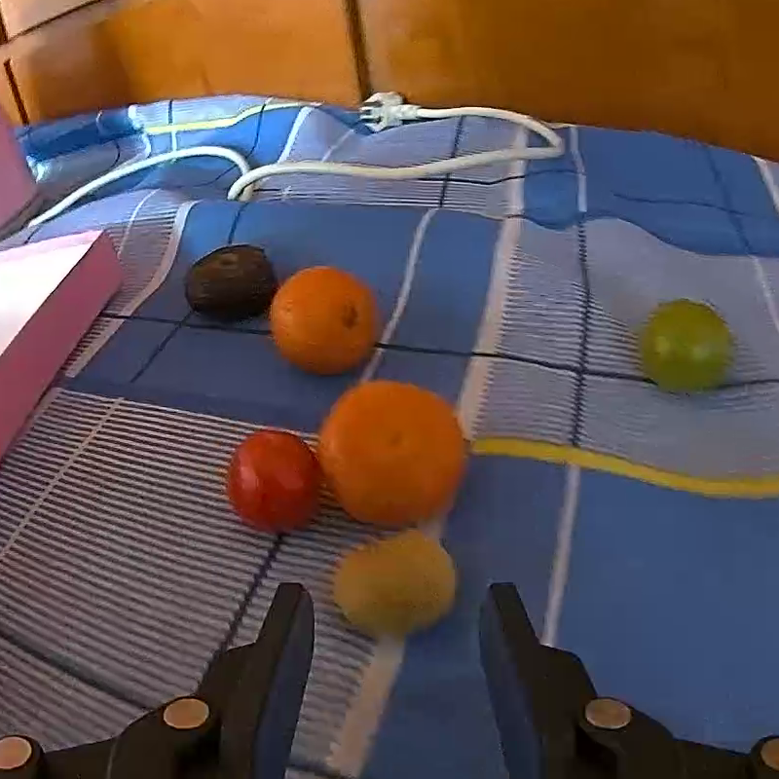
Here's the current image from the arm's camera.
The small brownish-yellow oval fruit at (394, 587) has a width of 3.0 centimetres.
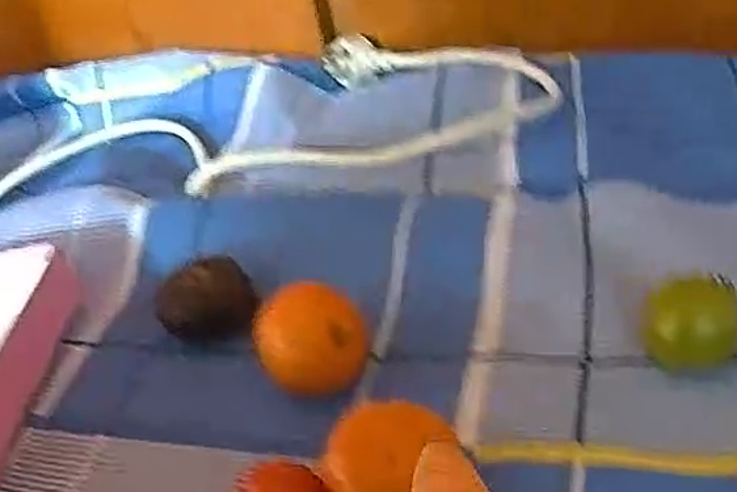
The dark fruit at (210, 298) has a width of 4.2 centimetres.
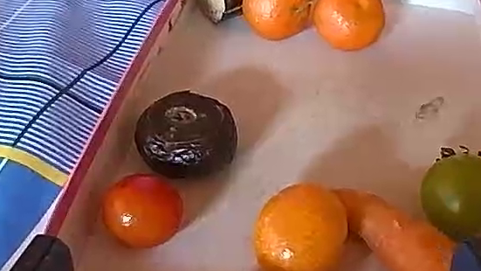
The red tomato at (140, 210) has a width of 3.1 centimetres.
